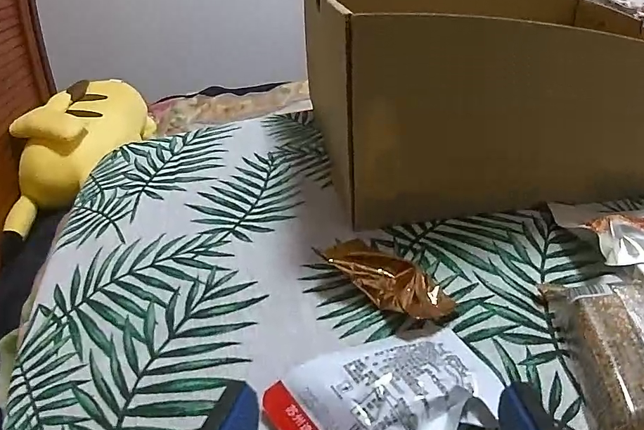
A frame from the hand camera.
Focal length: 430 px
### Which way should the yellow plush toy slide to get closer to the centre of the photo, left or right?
right

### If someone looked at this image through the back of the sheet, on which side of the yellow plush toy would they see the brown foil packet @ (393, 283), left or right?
left

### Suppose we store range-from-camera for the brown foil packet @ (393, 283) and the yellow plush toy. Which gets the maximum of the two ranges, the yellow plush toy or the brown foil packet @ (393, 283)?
the yellow plush toy

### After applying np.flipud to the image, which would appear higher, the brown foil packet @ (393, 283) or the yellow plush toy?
the brown foil packet

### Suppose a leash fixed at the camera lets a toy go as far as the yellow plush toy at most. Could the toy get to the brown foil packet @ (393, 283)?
yes

